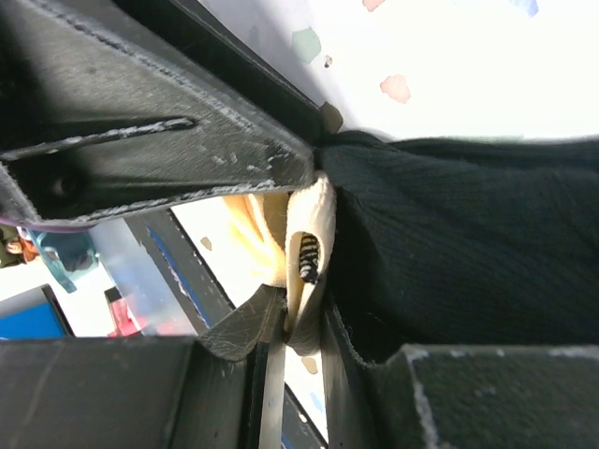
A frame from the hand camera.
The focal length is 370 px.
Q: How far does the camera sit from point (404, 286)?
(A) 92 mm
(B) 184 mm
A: (A)
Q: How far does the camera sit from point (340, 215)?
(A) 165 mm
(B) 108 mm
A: (B)
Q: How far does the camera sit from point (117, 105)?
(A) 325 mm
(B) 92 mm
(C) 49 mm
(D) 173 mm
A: (B)
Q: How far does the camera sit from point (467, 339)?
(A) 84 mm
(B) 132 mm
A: (A)
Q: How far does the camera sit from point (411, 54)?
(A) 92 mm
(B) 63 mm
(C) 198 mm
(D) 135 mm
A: (A)
